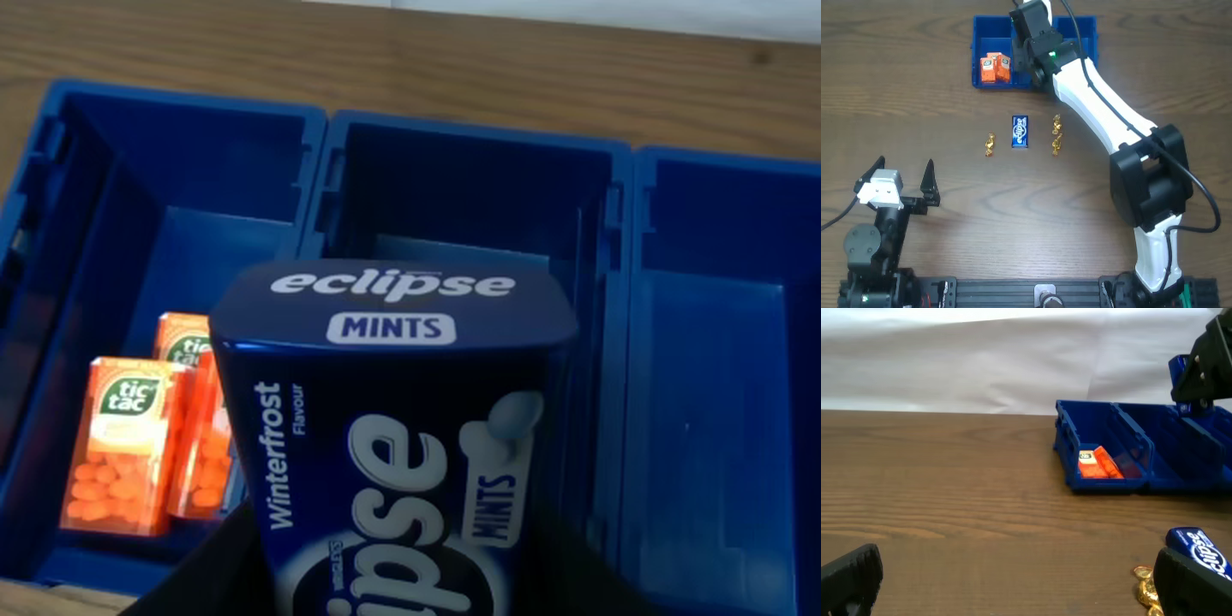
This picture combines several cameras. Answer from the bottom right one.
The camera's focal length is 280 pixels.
**Question:** In the image from the wrist camera, what shift lines the gripper up on the candies at (1145,585) (mm)?
**Answer:** 121 mm right, 157 mm down

**Question:** Tell me how much farther the gripper must advance to line up with the candies at (1145,585). (in mm)
**Answer:** 127 mm

